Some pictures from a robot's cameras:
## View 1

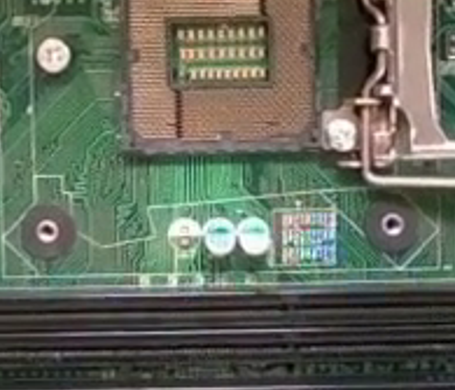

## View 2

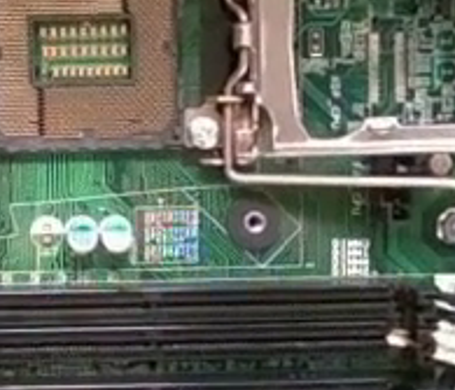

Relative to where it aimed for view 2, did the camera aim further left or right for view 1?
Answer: left
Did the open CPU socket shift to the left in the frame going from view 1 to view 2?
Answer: yes
